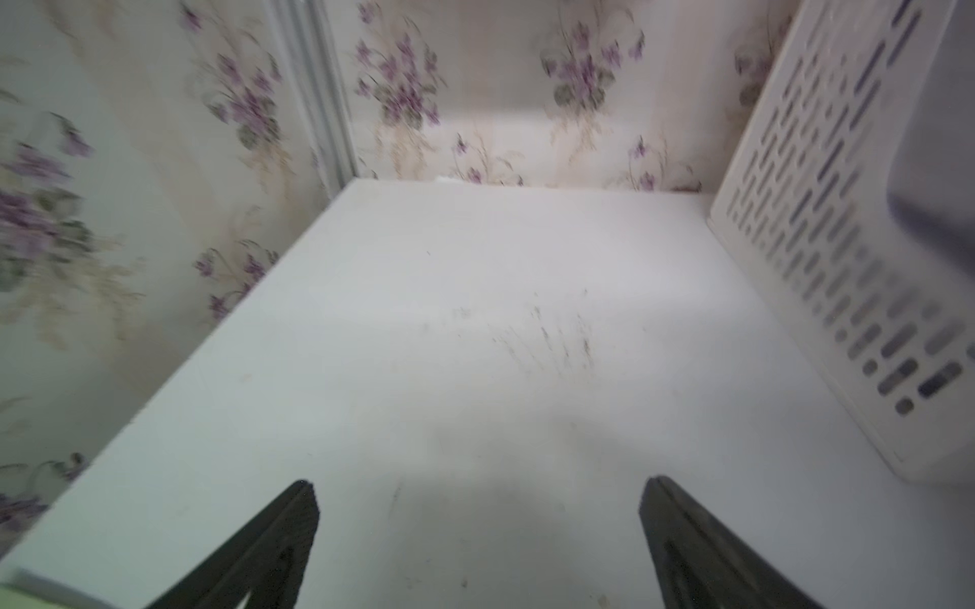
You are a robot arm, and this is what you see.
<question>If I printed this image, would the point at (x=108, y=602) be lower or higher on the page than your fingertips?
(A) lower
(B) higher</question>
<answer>A</answer>
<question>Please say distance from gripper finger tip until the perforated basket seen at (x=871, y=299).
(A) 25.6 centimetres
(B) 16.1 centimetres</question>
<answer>A</answer>
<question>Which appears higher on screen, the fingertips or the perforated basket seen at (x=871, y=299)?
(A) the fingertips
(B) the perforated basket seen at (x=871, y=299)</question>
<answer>B</answer>
